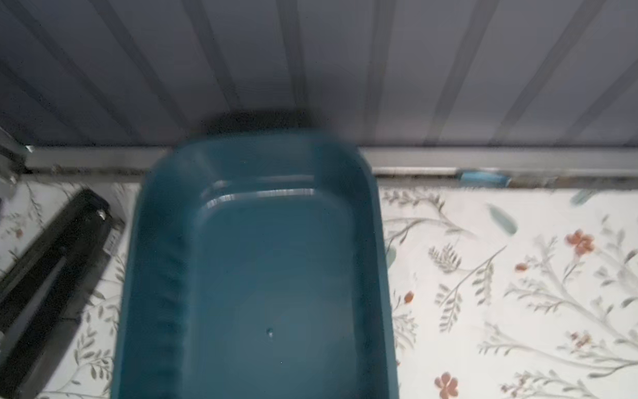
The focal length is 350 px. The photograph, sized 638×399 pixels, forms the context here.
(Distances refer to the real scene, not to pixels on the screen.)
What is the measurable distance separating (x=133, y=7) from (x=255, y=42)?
0.252 ft

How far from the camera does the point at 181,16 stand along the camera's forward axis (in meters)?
0.23

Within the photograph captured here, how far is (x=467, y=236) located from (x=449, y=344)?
78mm

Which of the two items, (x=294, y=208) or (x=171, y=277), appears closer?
(x=171, y=277)

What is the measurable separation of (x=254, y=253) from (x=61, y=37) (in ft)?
0.65

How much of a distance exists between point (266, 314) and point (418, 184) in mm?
157

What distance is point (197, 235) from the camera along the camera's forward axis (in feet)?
0.94

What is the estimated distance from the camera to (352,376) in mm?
239

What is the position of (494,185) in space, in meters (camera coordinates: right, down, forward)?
(0.140, -0.009, 0.287)

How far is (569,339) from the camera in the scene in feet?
0.79

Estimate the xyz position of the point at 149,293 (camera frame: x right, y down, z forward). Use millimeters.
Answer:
(-119, 62, 232)

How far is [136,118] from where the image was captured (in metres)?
0.32

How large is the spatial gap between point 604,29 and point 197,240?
0.31 meters

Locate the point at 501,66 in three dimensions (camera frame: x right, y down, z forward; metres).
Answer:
(0.125, -0.084, 0.255)

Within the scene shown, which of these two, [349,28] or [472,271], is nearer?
[349,28]

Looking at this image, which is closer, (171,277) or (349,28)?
(349,28)

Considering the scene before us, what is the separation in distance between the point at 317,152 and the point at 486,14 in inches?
5.13

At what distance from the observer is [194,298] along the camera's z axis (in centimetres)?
26.8

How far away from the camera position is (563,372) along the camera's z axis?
0.23 meters

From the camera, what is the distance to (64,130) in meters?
0.33

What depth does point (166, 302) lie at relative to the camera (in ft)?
0.81
